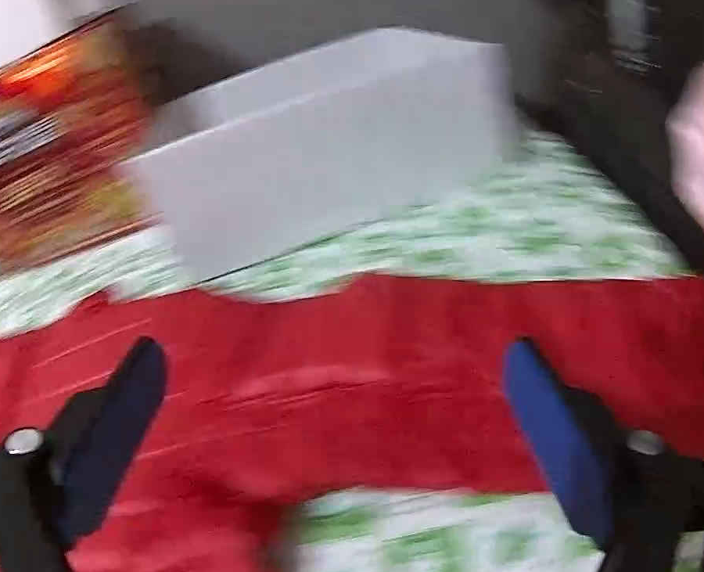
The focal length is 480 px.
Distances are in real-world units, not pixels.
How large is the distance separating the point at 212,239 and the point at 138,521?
11.09 inches

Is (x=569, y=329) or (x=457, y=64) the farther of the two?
(x=457, y=64)

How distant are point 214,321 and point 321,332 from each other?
82 mm

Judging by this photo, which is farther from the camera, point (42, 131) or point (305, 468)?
point (42, 131)

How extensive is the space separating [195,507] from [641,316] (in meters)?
0.279

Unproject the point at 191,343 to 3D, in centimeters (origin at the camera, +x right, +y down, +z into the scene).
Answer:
(-11.0, 4.1, 31.8)

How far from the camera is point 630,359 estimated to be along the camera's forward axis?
0.239m

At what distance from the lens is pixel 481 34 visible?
0.694 m

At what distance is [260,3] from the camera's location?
60.4cm

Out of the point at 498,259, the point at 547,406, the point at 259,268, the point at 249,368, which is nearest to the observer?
the point at 547,406

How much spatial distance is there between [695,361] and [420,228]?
0.267 meters

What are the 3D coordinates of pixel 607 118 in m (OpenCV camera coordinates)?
(0.285, -0.176, 0.454)

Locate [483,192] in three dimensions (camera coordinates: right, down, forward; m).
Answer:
(0.129, -0.089, 0.449)

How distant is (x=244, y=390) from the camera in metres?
0.286

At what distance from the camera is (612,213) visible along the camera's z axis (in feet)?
1.222

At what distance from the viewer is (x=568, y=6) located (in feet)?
1.649

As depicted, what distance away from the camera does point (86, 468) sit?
7.5cm

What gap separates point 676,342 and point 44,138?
2.173 feet

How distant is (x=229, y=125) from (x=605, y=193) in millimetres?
345

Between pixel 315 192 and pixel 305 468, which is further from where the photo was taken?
pixel 315 192

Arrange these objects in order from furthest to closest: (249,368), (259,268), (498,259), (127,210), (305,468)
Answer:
(127,210) > (259,268) > (498,259) > (249,368) > (305,468)

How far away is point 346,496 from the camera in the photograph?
0.246 m

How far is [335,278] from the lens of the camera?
40.7 centimetres
